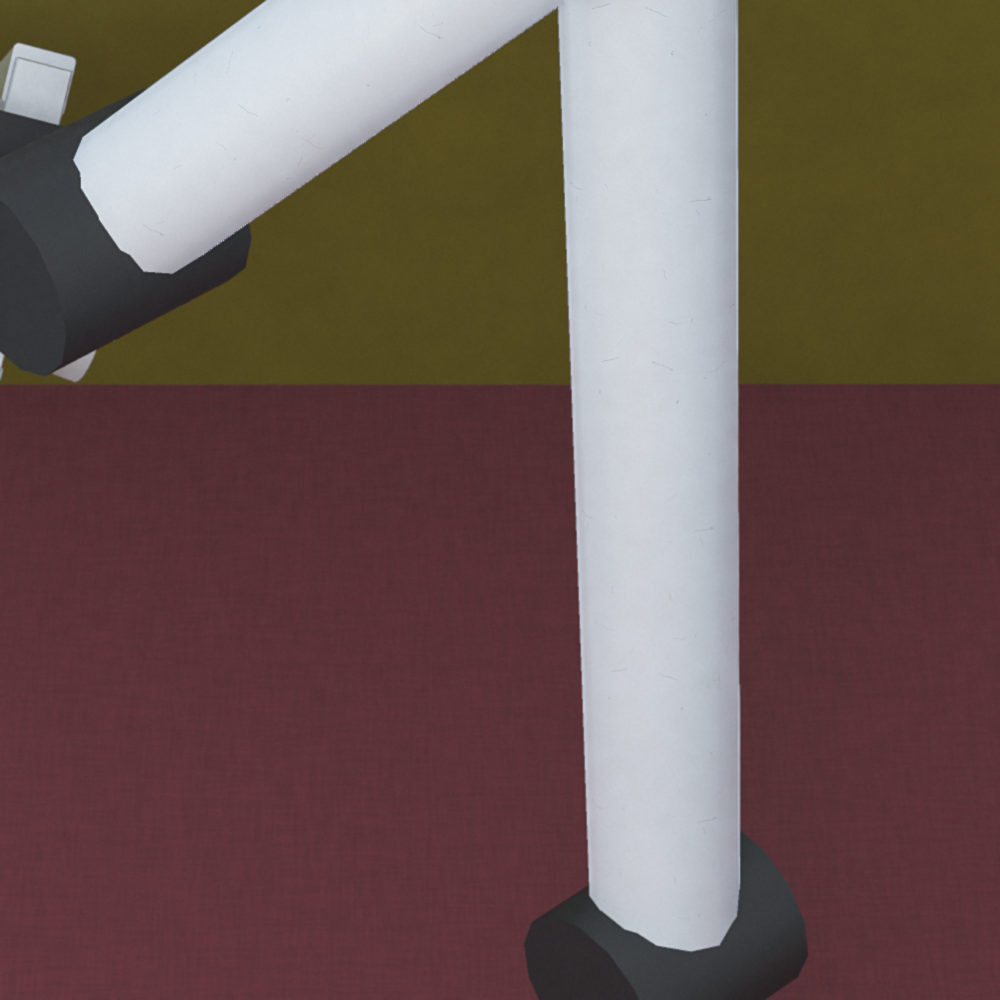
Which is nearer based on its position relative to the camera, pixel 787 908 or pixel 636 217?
pixel 636 217

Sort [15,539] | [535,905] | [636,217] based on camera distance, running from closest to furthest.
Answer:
[636,217] → [535,905] → [15,539]

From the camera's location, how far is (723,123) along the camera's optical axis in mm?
1079

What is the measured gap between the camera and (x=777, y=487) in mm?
1656

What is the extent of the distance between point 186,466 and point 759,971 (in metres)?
0.462

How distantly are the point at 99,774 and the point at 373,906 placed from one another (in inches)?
4.87

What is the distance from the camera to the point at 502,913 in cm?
148.3

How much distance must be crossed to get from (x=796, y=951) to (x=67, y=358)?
31.9 cm

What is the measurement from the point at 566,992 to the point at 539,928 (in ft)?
0.077

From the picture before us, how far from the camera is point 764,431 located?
1.681 m

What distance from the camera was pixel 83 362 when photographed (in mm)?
1463

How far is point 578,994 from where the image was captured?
1.280 meters

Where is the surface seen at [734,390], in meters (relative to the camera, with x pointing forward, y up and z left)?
(1.141, 0.031, -0.067)

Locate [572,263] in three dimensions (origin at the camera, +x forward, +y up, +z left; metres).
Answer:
(1.116, 0.066, -0.020)

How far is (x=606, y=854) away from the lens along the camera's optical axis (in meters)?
1.247

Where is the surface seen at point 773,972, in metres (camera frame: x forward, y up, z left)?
(1.285, -0.151, -0.087)

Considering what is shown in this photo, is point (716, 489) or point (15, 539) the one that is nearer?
point (716, 489)

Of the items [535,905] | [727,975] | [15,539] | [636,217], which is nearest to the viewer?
[636,217]

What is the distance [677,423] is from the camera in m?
1.131

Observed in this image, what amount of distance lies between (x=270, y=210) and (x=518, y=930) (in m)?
0.331

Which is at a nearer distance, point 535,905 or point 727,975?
point 727,975

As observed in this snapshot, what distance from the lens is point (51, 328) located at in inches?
45.07

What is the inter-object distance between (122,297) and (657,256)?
0.160 m
